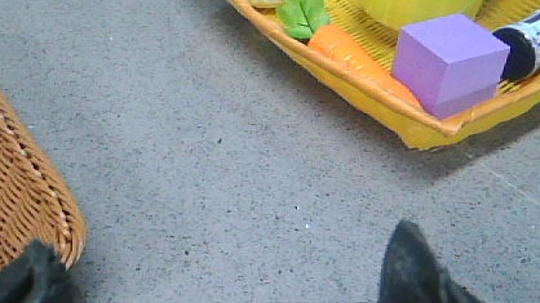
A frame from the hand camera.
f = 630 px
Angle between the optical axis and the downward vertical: 50°
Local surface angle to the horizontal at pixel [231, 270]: 0°
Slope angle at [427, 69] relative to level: 86°
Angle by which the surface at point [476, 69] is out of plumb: 2°
